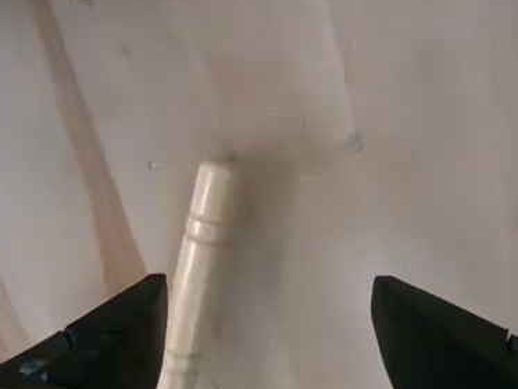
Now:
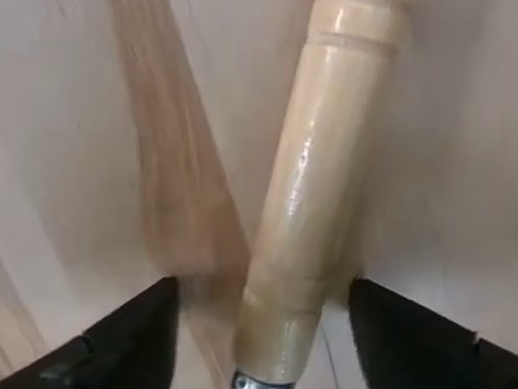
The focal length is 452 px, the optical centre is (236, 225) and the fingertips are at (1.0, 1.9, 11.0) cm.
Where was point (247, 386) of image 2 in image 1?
out of view
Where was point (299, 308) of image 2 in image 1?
[183, 367]
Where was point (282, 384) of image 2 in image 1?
out of view
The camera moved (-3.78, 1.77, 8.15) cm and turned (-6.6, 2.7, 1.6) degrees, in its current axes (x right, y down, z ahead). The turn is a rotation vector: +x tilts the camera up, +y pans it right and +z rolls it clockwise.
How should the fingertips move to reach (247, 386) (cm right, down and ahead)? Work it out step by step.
Match in image 1: out of view, so can't triangulate
Depth by eye: about 9.2 cm
Right of the camera = (x - centre x) * depth / focal length = (247 - 236) * 9.2 / 452 = 0.2 cm
Down from the camera = (y - centre y) * depth / focal length = (386 - 225) * 9.2 / 452 = 3.3 cm
Offset = (right, down, depth) - fingertips = (0.2, 3.3, 9.2) - (1.0, 1.9, 11.0) = (-0.8, 1.4, -1.8) cm
Would closing now pinch that exact spot? yes
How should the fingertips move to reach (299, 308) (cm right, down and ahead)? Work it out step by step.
Match in image 1: (183, 367)
Lens distortion: small
With the camera's turn undone = (183, 367) rotated by (6.6, -2.7, -1.6) degrees = (166, 314)
Disparity in x = 166 - 299 = -133 px
Pixels from centre = 166 - 236 = -70 px
Depth = (focal length * move right - pixels from centre * move ahead) / disparity = (452 * (-3.78) - (-70) * 8.15) / (-133) = (-1708.56 - (-570.5)) / (-133) = -1138.06 / (-133) = 8.6 cm
Right of the camera = (x - centre x) * depth / focal length = (299 - 236) * 8.6 / 452 = 1.2 cm
Down from the camera = (y - centre y) * depth / focal length = (308 - 225) * 8.6 / 452 = 1.6 cm
Offset = (right, down, depth) - fingertips = (1.2, 1.6, 8.6) - (1.0, 1.9, 11.0) = (0.2, -0.3, -2.4) cm
Would closing now pinch that exact spot? maybe
